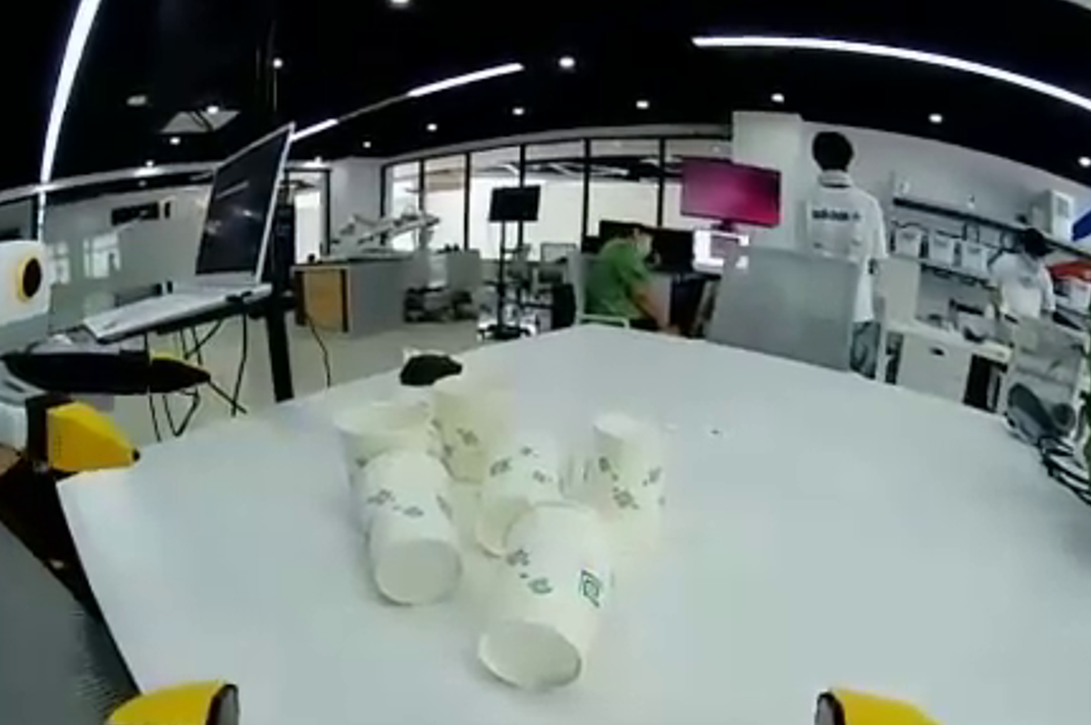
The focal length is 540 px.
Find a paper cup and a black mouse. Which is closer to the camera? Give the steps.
Paper cup: at (551, 584), depth ≈ 25.2 cm
Black mouse: at (414, 376), depth ≈ 78.2 cm
Depths: 25.2 < 78.2
Closer: paper cup
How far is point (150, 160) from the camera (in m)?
4.597
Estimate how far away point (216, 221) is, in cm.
79.3
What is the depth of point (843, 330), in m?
1.385
